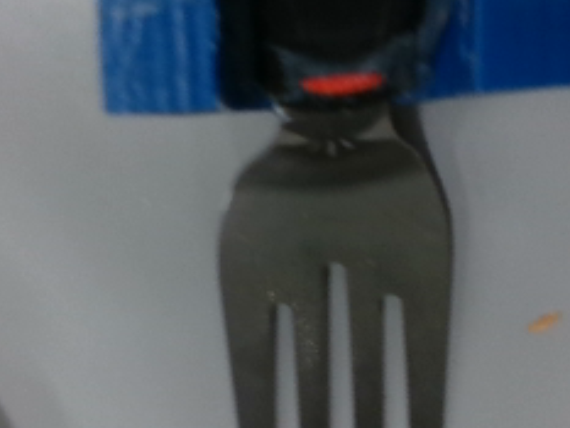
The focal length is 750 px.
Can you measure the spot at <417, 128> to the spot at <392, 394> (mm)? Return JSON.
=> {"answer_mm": 57}
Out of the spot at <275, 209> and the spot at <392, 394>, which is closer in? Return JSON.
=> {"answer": "spot at <275, 209>"}
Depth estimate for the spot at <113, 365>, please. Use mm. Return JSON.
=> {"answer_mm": 150}
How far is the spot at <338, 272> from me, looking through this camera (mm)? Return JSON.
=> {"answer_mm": 138}
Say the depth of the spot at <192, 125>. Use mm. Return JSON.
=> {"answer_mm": 128}
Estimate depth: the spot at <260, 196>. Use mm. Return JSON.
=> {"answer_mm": 129}
